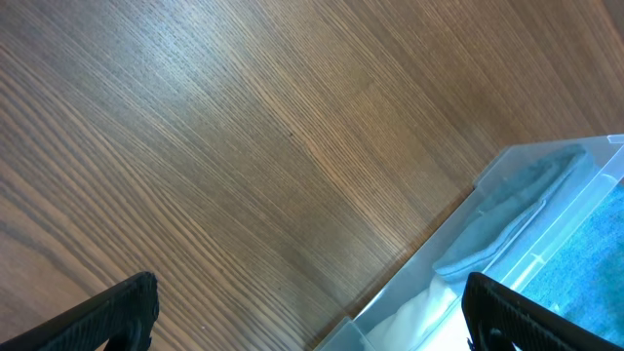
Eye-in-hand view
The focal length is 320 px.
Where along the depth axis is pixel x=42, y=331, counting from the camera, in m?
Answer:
Looks like 0.060 meters.
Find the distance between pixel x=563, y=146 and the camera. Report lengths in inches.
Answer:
The depth is 11.8 inches.
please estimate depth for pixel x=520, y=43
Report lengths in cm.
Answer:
I'd estimate 35.3 centimeters.
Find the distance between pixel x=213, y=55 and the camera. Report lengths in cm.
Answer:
I'd say 28.3 centimeters.
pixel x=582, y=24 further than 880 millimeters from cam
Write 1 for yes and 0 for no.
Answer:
0
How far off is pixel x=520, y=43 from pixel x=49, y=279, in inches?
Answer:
I'd say 20.8 inches.
